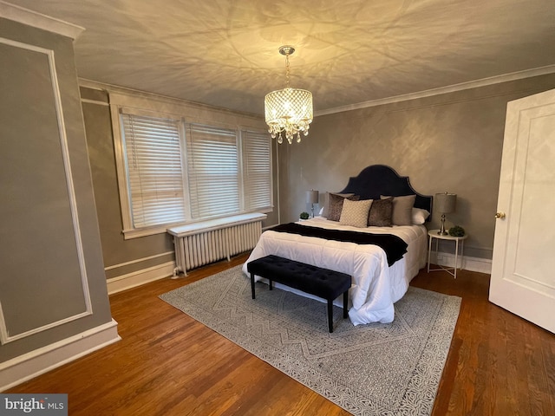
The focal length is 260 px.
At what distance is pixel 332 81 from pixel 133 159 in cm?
263

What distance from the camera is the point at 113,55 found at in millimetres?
2250

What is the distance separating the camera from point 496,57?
97.6 inches

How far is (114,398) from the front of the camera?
5.51 feet

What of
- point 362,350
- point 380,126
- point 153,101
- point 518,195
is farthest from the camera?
point 380,126

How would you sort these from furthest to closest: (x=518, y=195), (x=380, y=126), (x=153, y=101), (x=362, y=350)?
(x=380, y=126), (x=153, y=101), (x=518, y=195), (x=362, y=350)

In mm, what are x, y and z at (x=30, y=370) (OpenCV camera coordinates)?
(-1785, 1177, 1851)

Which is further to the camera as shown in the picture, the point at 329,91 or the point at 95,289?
the point at 329,91

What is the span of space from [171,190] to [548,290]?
421 cm

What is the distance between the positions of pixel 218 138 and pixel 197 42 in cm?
210

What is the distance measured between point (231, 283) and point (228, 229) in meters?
1.03

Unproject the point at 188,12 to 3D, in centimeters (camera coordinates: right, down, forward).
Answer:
(-58, -128, 168)

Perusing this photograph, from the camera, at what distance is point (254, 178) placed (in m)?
4.78

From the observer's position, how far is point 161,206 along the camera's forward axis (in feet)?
11.6

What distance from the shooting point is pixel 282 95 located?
7.50 ft

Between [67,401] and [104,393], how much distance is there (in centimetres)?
21

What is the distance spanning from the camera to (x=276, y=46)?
2.15 m

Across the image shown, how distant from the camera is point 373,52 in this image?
2.28 metres

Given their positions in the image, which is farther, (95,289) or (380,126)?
(380,126)

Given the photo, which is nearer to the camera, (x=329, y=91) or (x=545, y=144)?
(x=545, y=144)

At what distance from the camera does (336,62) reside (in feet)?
8.17

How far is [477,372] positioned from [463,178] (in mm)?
2515

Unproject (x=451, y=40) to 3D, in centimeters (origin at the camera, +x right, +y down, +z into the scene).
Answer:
(143, -138, 210)
